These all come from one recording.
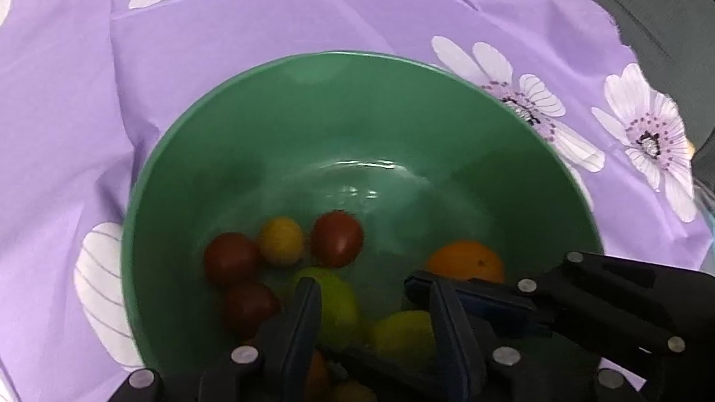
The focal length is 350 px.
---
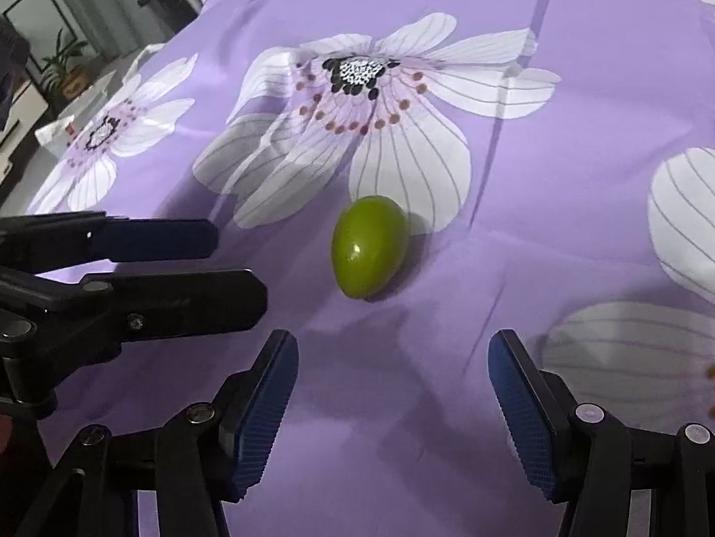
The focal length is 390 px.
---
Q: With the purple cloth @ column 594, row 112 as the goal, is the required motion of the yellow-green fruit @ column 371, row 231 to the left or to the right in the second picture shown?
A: right
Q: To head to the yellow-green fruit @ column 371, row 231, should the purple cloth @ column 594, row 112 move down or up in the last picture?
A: down
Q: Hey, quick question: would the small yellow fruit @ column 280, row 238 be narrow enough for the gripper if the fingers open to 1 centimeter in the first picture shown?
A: no
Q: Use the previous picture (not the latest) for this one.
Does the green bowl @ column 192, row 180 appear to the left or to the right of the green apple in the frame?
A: left
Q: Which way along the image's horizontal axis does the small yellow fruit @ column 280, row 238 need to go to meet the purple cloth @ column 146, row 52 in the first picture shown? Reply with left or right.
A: left
